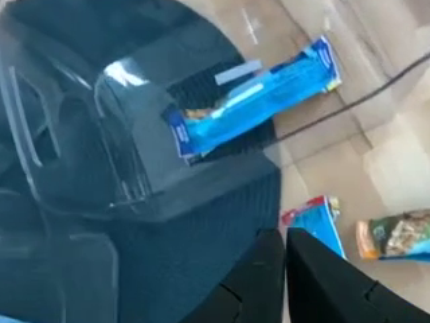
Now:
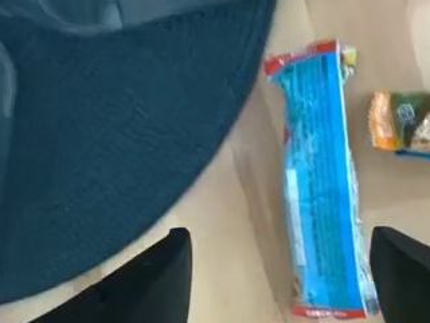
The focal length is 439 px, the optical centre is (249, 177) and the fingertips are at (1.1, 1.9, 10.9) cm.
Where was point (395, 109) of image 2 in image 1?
[372, 231]
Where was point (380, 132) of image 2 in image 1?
[365, 248]
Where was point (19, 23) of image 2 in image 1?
[117, 222]
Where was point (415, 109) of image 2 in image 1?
[385, 228]
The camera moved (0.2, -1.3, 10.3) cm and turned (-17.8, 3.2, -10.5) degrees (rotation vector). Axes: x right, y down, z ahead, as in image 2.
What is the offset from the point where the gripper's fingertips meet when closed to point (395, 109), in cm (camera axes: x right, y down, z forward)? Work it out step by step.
In image 1: (372, 231)
Lens distortion: small
Corrected for the turn = (372, 231) rotated by (17.8, -3.2, 10.5) degrees = (347, 114)
Shift in x = 347 - 395 = -48 px
Pixels from centre = 347 - 249 = 98 px
Depth = (focal length × move right - pixels from centre × move ahead) / shift = (439 × 0.2 - 98 × 10.3) / (-48) = (87.8 - 1009.4) / (-48) = -921.6 / (-48) = 19.2 cm
Right of the camera = (x - centre x) × depth / focal length = (395 - 249) × 19.2 / 439 = 6.4 cm
Down from the camera = (y - centre y) × depth / focal length = (109 - 177) × 19.2 / 439 = -3.0 cm
From the fingertips = (right, down, depth) - fingertips = (6.4, -3.0, 19.2) - (1.1, 1.9, 10.9) = (5.3, -4.9, 8.3) cm
Between the fingers? no
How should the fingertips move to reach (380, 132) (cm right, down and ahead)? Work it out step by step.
In image 1: (365, 248)
Lens distortion: small
Corrected for the turn = (365, 248) rotated by (17.8, -3.2, 10.5) degrees = (336, 129)
Shift in x = 336 - 380 = -44 px
Pixels from centre = 336 - 249 = 87 px
Depth = (focal length × move right - pixels from centre × move ahead) / shift = (439 × 0.2 - 87 × 10.3) / (-44) = (87.8 - 896.1) / (-44) = -808.3 / (-44) = 18.4 cm
Right of the camera = (x - centre x) × depth / focal length = (380 - 249) × 18.4 / 439 = 5.5 cm
Down from the camera = (y - centre y) × depth / focal length = (132 - 177) × 18.4 / 439 = -1.9 cm
From the fingertips = (right, down, depth) - fingertips = (5.5, -1.9, 18.4) - (1.1, 1.9, 10.9) = (4.4, -3.8, 7.5) cm
Between the fingers? no
